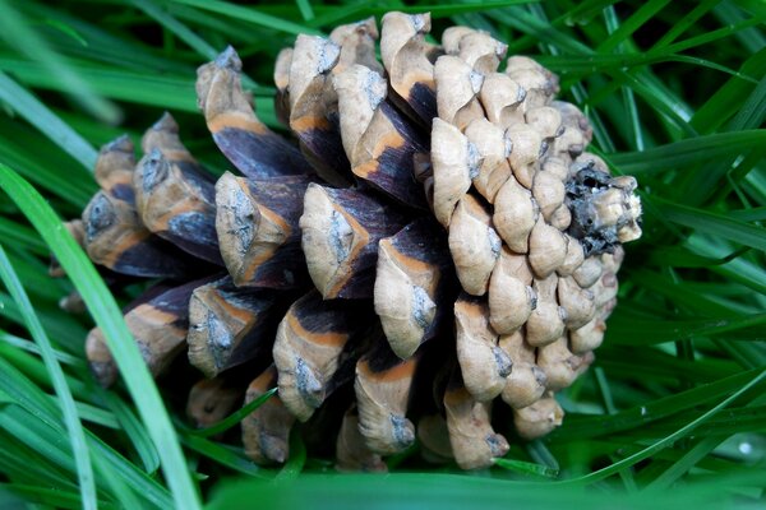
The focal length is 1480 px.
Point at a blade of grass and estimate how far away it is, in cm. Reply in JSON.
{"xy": [234, 417], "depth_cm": 21.5}
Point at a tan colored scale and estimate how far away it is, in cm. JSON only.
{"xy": [479, 351], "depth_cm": 20.4}
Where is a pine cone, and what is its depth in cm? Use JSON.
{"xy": [372, 246], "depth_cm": 20.8}
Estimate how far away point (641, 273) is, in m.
0.24
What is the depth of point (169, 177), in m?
0.22
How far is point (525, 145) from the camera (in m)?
0.21
